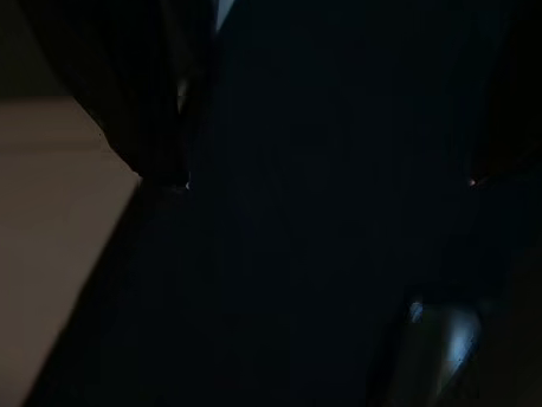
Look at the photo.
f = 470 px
depth of point (2,195)
No need to be exact. Tell me briefly.
Roughly 81 centimetres.
Which one is closer up, point (34,130) or point (58,333)? Tell me briefly.
Point (58,333) is in front.
how much farther is point (70,310) compared to point (47,23)
No need to be exact. Tell me briefly.
Around 64 centimetres deeper.
camera to point (85,66) longer than camera to point (136,201)? Reply YES or NO.
NO.
